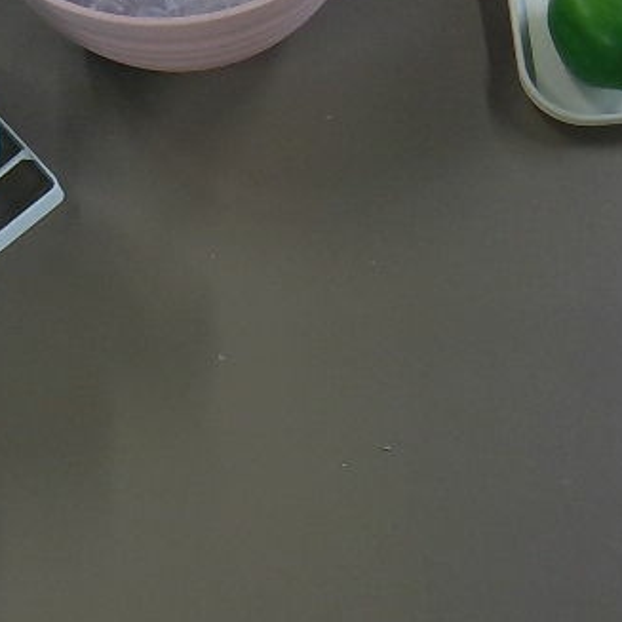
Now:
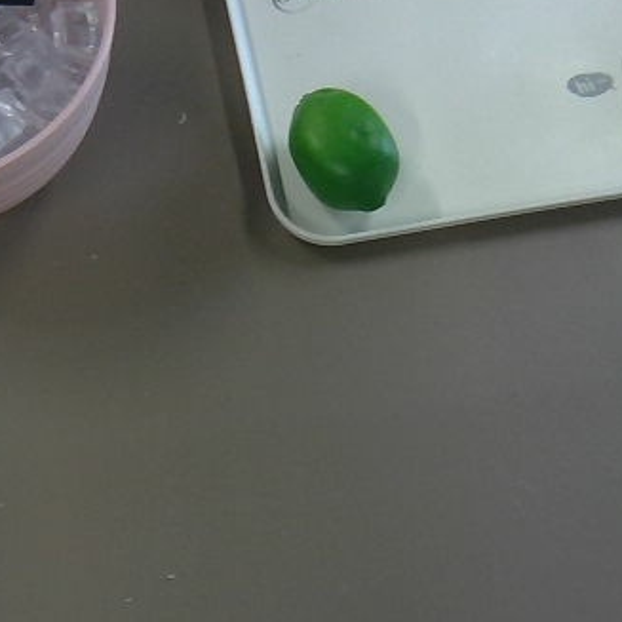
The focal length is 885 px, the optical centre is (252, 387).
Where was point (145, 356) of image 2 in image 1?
[375, 223]
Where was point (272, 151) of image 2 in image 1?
[525, 18]
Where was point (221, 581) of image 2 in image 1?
[438, 457]
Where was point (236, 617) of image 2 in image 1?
[452, 495]
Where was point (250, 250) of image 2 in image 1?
[492, 122]
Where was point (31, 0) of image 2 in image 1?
out of view
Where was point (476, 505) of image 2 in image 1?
out of view
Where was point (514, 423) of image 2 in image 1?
out of view
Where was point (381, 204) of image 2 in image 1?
out of view
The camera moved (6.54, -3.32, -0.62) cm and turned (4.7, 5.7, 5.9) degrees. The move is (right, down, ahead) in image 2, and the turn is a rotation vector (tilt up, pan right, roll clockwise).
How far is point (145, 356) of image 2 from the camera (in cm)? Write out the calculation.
Match in image 1: (375, 223)
Lens distortion: small
Corrected for the turn = (375, 223) rotated by (-4.7, -5.7, -5.9) degrees = (272, 291)
Parallax in x = 272 - 145 = 127 px
Pixels from centre = 272 - 252 = 20 px
Depth = (focal length * move right - pixels from centre * move ahead) / parallax = (885 * 6.54 - 20 * (-0.62)) / 127 = (5787.9 - (-12.4)) / 127 = 5800.3 / 127 = 45.7 cm
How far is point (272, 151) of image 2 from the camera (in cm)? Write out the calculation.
Match in image 1: (525, 18)
Lens distortion: small
Corrected for the turn = (525, 18) rotated by (-4.7, -5.7, -5.9) degrees = (391, 88)
Parallax in x = 391 - 272 = 119 px
Pixels from centre = 391 - 252 = 139 px
Depth = (focal length * move right - pixels from centre * move ahead) / parallax = (885 * 6.54 - 139 * (-0.62)) / 119 = (5787.9 - (-86.18)) / 119 = 5874.08 / 119 = 49.4 cm
